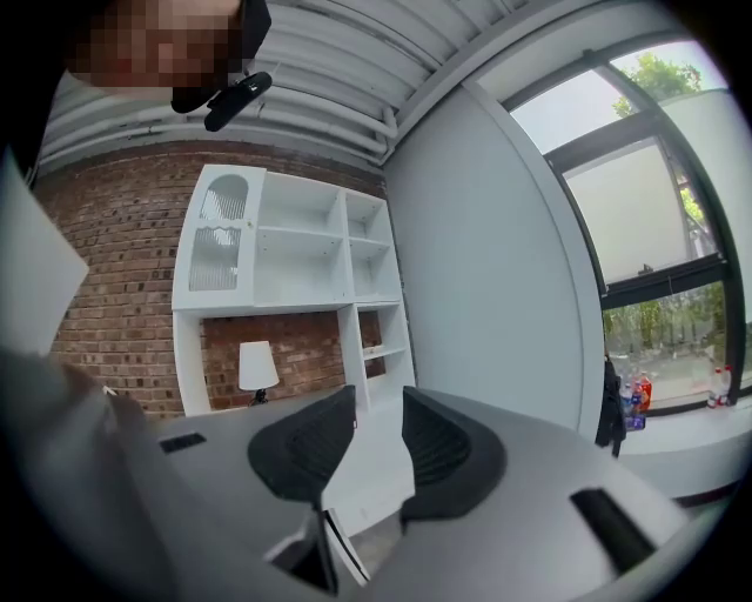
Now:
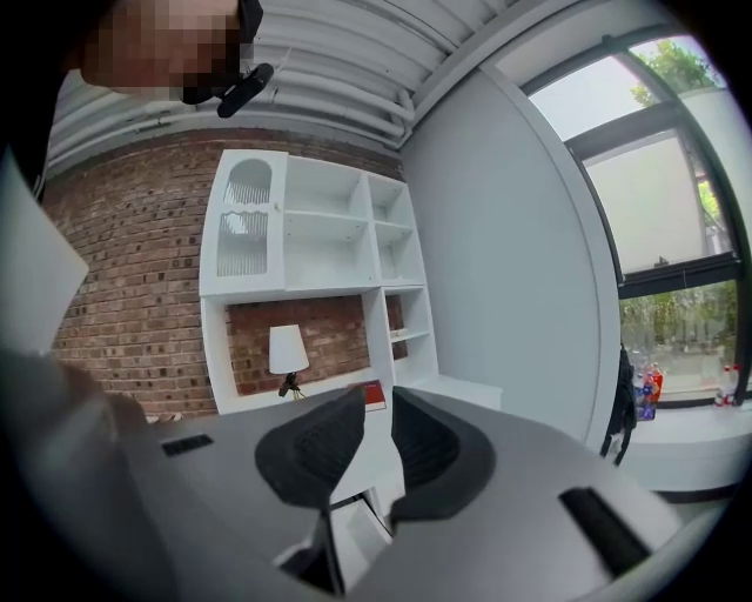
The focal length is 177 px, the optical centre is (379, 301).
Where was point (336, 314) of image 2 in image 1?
[311, 330]
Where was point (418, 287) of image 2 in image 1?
[394, 303]
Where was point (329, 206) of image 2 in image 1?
[307, 221]
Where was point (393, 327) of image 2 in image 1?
[369, 344]
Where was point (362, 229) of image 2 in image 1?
[337, 246]
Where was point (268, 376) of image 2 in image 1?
[240, 392]
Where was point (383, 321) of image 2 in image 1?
[356, 338]
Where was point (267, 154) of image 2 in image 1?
[245, 170]
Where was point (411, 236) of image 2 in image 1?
[388, 253]
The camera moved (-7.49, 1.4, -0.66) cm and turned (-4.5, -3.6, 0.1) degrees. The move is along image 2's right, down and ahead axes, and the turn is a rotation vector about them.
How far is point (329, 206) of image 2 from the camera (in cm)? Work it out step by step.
In image 1: (307, 221)
Lens distortion: too large to triangulate
Depth ≈ 97.3 cm
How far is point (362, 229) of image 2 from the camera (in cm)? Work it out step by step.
In image 1: (337, 246)
Lens distortion: small
With the camera's turn undone = (337, 246) rotated by (4.5, 3.6, -0.1) degrees = (347, 231)
Shift in x = 347 - 362 = -15 px
Pixels from centre = 347 - 379 = -32 px
Depth = (focal length · move right - pixels from centre · move ahead) / shift = (177 · (-7.49) - (-32) · (-0.66)) / (-15) = (-1325.73 - 21.12) / (-15) = -1346.85 / (-15) = 89.8 cm
